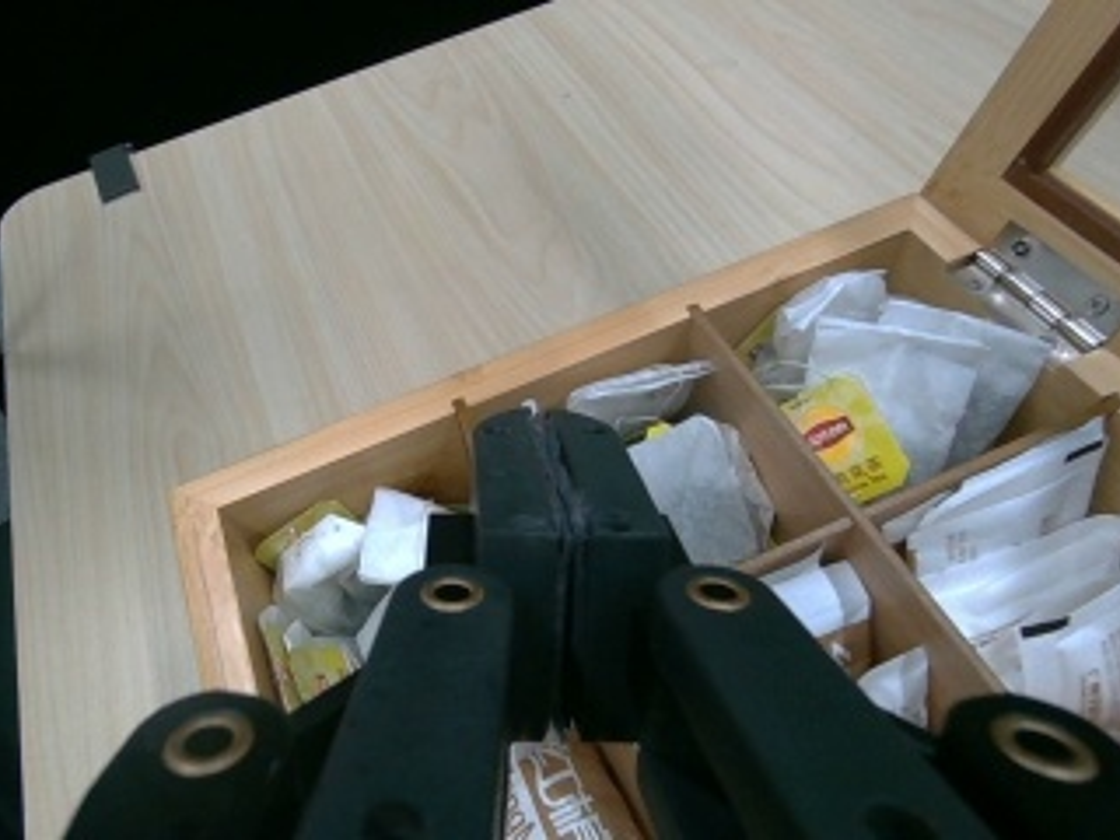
Prompt: If the yellow tag at <834, 414> tows the lid behind it, which way is the pair heading in the image, left or right?
Response: left

Prompt: If this image were projected onto a see-through screen, is the lid on the left or right for viewers on the projector's side?
Response: right

Prompt: Would denying that the metal hinge is to the right of the yellow tag at <834, 414> be a mistake?
Response: yes

